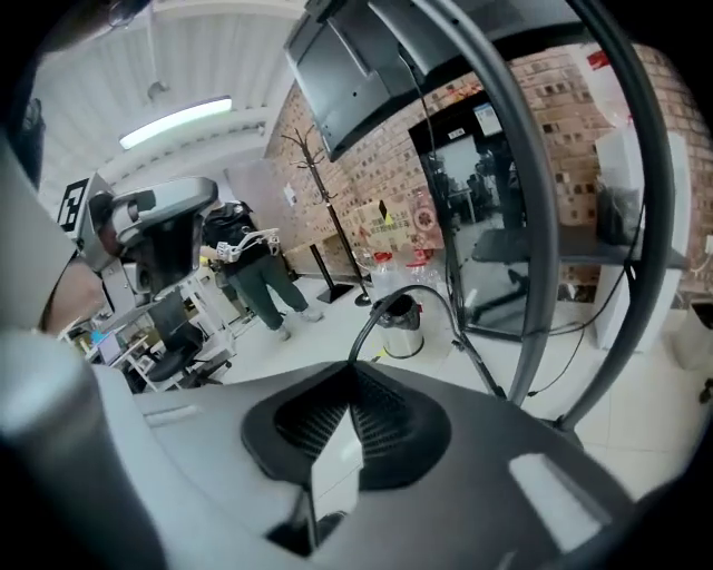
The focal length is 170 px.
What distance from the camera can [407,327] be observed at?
28.63 inches

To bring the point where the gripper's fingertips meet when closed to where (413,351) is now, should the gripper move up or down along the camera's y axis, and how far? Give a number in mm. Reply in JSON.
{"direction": "down", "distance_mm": 311}

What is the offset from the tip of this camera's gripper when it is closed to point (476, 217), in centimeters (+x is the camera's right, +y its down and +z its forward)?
(45.3, -28.7, 40.8)

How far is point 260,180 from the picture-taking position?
2.759 meters

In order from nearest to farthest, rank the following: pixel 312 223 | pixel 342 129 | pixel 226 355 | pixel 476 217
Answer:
pixel 342 129
pixel 476 217
pixel 226 355
pixel 312 223

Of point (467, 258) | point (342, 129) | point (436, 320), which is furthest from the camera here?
point (436, 320)

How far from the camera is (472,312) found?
0.700 metres

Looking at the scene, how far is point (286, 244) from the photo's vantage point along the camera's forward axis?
3402 millimetres

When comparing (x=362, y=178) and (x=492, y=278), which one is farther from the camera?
(x=362, y=178)

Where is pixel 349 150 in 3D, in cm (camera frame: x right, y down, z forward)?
(-3.6, -106.2, 116.7)

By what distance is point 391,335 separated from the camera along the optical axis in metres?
0.793

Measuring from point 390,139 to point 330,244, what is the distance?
1.417 metres

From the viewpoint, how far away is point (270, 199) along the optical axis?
2849 millimetres

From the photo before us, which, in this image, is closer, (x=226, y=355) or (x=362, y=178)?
(x=362, y=178)

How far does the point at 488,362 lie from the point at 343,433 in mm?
700

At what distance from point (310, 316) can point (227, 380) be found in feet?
3.254

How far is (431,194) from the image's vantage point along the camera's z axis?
1.949ft

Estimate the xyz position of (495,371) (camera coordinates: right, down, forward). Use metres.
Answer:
(0.599, 0.380, 0.541)

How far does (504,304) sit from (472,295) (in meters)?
0.141

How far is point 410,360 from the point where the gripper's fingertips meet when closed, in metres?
0.840

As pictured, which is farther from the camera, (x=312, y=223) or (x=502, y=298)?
(x=312, y=223)

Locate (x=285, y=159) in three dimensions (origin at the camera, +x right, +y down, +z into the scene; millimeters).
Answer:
(-887, -1596, 1835)

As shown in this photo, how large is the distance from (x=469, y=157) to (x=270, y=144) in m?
2.702

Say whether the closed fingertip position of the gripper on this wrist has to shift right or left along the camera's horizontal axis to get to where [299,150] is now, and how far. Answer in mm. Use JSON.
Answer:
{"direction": "left", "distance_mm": 606}

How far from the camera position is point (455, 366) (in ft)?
2.158

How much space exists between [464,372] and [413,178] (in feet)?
3.672

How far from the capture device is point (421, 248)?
771mm
